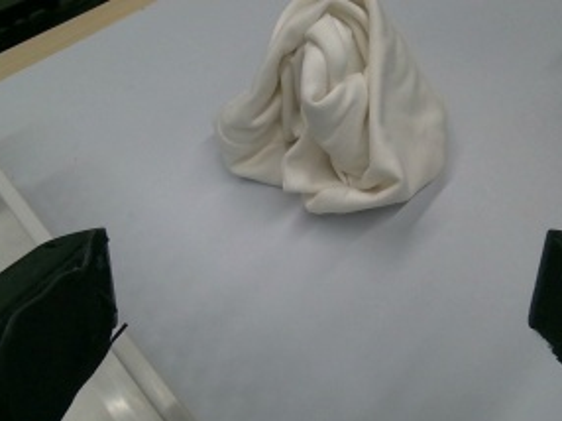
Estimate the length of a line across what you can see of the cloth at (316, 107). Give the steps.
True size ≈ 12.7 cm
Opposite edges: (224, 107), (443, 107)
Apparent size = 443 − 224 = 219 px
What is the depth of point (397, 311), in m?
0.207
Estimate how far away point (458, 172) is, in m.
0.256
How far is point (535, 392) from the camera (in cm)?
18.0
